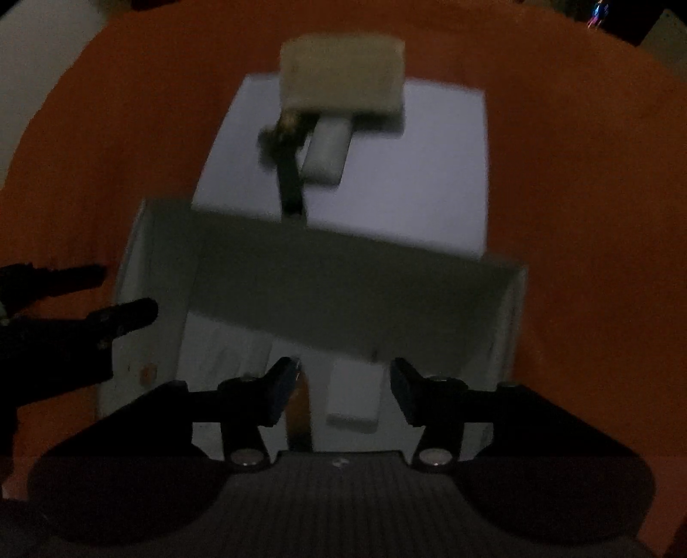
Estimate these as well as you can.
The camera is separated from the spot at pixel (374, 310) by 32.4cm.
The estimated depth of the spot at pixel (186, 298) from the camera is 33.8cm.
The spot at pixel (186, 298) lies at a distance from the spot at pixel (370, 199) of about 23.7cm.
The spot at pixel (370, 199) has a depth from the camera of 32.8cm.
